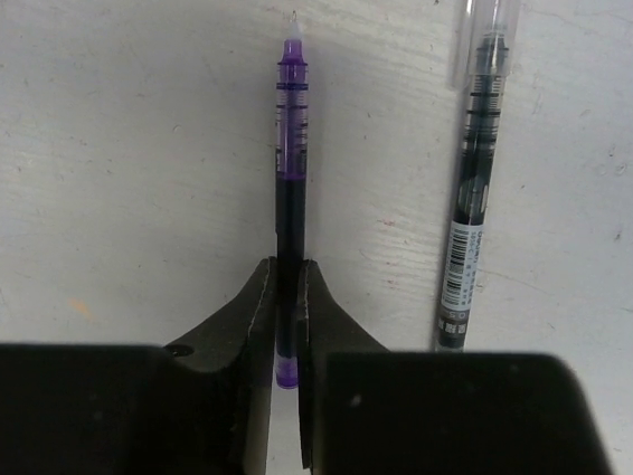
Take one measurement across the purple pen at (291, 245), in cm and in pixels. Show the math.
Physical span ≈ 12.1 cm
Opposite edges: (291, 18), (291, 387)
Apparent span = 387 − 18 = 369 px
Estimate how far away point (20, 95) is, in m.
0.135
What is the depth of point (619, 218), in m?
0.144
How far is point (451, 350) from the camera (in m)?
0.151
